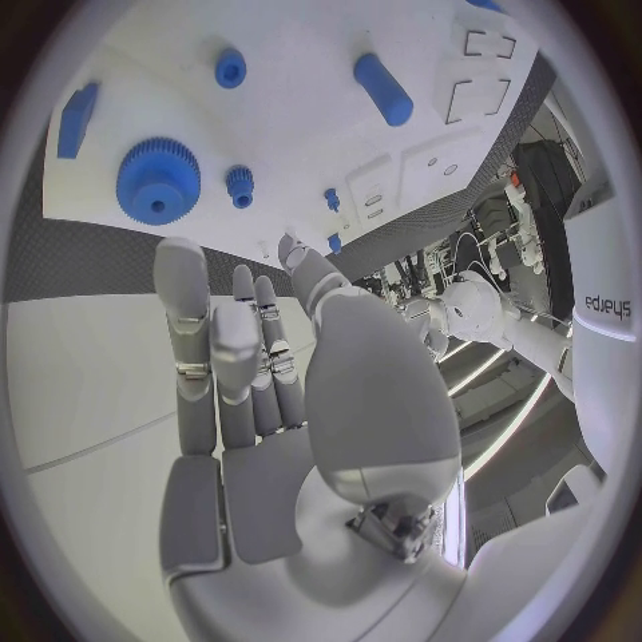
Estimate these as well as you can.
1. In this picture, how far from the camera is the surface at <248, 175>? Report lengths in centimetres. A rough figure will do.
The surface at <248, 175> sits about 12 cm away.
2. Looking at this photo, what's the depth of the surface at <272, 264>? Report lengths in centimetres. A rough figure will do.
31 cm.
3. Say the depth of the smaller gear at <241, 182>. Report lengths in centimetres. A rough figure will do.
12 cm.
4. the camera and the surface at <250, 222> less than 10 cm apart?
No
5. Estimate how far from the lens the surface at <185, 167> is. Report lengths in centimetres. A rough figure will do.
The surface at <185, 167> sits about 8 cm away.
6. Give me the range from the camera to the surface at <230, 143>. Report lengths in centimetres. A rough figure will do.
About 9 cm from the camera.
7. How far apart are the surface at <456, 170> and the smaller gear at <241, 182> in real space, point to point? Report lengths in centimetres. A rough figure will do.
It's about 29 cm.
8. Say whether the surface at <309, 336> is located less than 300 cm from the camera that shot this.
Yes
